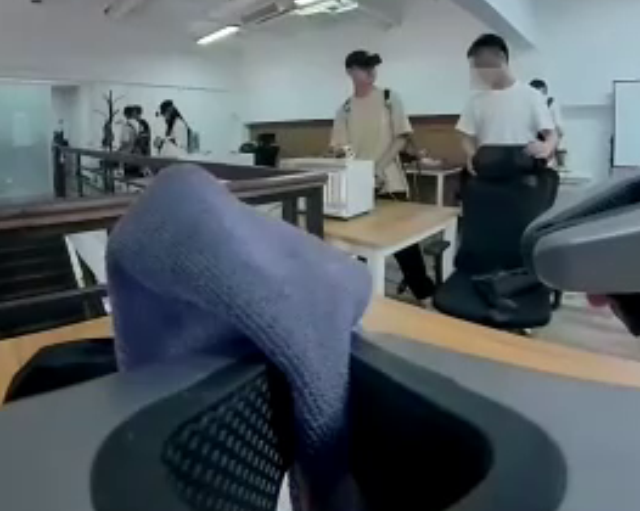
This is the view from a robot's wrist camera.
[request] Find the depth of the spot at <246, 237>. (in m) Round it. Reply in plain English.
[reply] The distance from the camera to the spot at <246, 237> is 0.1 metres.
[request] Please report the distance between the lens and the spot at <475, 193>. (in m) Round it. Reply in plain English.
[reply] From where the picture was taken, the spot at <475, 193> is about 1.9 metres away.
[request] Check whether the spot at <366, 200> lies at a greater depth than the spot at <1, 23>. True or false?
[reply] False.
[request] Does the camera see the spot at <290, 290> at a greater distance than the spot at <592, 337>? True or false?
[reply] False.
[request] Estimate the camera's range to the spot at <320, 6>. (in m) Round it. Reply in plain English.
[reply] From the lens, the spot at <320, 6> is about 3.7 metres away.
